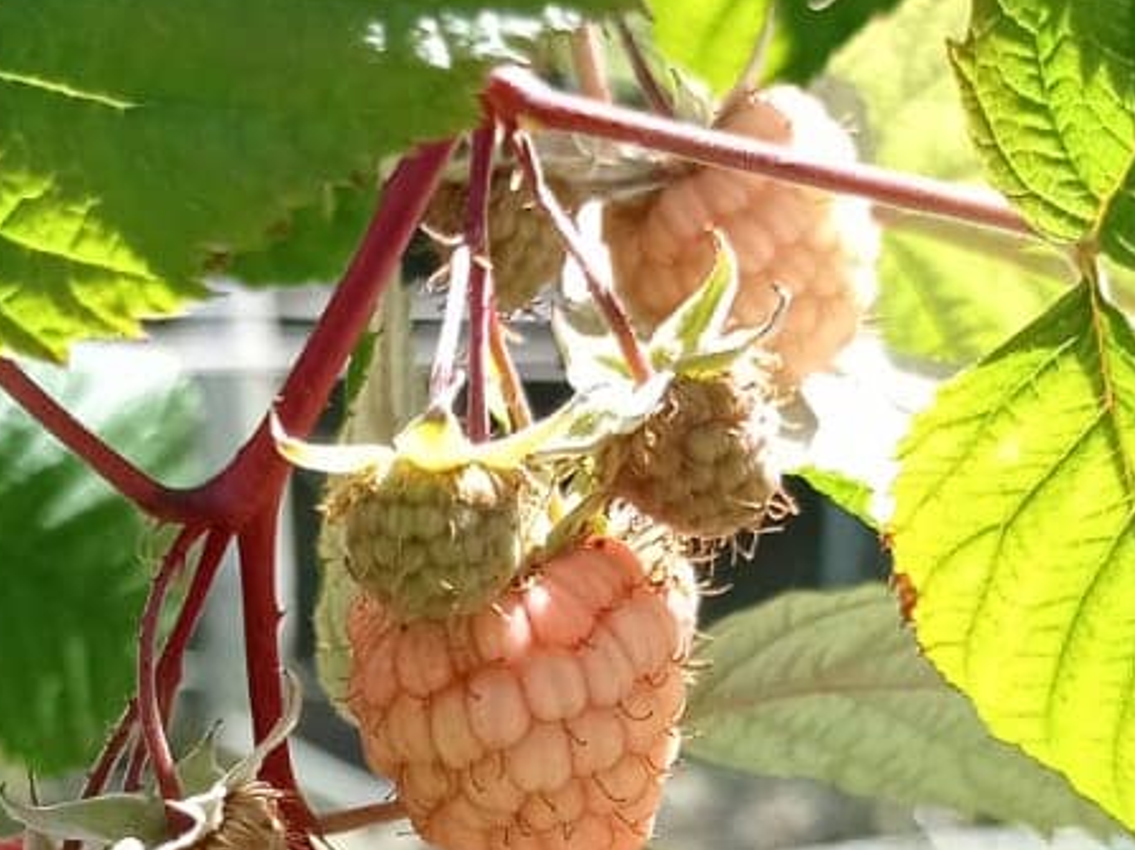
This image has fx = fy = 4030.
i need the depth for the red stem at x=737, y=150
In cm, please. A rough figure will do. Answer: 22cm
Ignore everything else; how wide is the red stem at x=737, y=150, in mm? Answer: 2mm
